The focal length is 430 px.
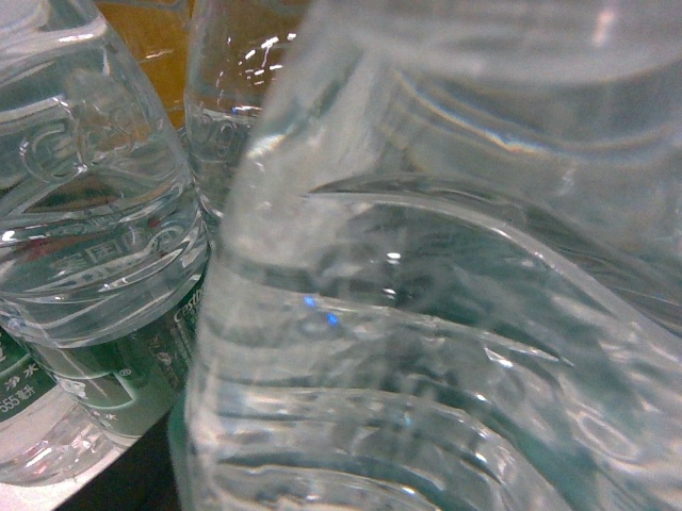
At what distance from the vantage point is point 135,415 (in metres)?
0.135

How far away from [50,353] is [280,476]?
0.240 ft

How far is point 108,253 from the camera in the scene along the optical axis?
10.0 centimetres

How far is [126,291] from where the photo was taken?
0.107 m

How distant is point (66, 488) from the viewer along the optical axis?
0.616 feet

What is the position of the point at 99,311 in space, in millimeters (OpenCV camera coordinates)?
(-62, 11, 106)

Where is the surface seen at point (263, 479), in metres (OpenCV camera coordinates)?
(-0.017, 0.042, 0.083)

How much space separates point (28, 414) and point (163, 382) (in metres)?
0.065

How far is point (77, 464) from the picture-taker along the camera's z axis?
0.185m

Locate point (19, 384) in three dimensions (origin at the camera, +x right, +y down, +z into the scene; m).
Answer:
(-0.112, 0.040, 0.144)

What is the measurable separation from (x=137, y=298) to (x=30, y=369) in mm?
71

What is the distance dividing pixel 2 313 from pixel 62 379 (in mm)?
27

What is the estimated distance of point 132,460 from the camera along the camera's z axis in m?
0.068

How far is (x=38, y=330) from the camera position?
0.107 metres

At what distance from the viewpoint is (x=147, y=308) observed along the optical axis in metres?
0.113

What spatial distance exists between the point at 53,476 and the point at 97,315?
127 mm

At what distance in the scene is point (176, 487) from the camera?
6.5 centimetres
